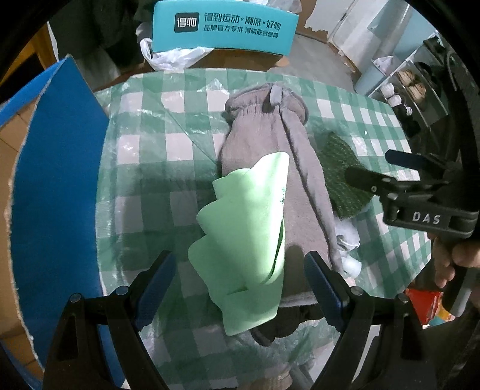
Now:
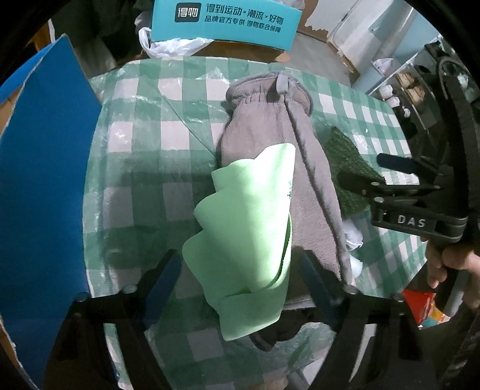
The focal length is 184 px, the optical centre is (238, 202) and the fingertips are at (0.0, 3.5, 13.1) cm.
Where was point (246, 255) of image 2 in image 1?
[243, 256]
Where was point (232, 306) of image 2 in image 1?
[233, 303]
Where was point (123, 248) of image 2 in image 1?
[133, 251]
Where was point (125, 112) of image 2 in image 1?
[132, 126]
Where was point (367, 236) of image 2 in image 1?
[367, 237]
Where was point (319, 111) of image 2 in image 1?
[316, 116]
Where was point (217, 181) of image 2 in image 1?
[217, 190]
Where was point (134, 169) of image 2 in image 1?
[142, 178]
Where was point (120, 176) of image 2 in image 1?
[130, 186]
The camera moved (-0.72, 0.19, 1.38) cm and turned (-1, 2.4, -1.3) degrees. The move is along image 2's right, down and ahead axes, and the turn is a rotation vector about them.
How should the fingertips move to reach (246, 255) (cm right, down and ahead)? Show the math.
In image 1: (243, 256)
Lens distortion: small
With the camera's turn undone = (243, 256) rotated by (1, -2.4, 1.3) degrees = (234, 253)
Parallax in x = 234 - 246 = -12 px
Pixels from centre = 234 - 238 = -4 px
Depth = (focal length × move right - pixels from centre × move ahead) / parallax = (184 × (-0.72) - (-4) × 1.38) / (-12) = (-132.48 - (-5.52)) / (-12) = -126.96 / (-12) = 10.6 cm
Right of the camera = (x - centre x) × depth / focal length = (246 - 238) × 10.6 / 184 = 0.5 cm
Down from the camera = (y - centre y) × depth / focal length = (255 - 202) × 10.6 / 184 = 3.1 cm
Offset = (right, down, depth) - fingertips = (0.5, 3.1, 10.6) - (0.0, 3.5, 13.1) = (0.5, -0.4, -2.5) cm
Between the fingers? maybe
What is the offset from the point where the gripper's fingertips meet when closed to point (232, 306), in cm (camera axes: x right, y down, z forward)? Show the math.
In image 1: (233, 303)
Lens distortion: too large to triangulate
Estimated depth ≈ 12.1 cm
Right of the camera ≈ -0.5 cm
Down from the camera ≈ 7.7 cm
Offset = (right, down, depth) - fingertips = (-0.5, 7.7, 12.1) - (0.0, 3.5, 13.1) = (-0.5, 4.2, -1.0) cm
Between the fingers? no
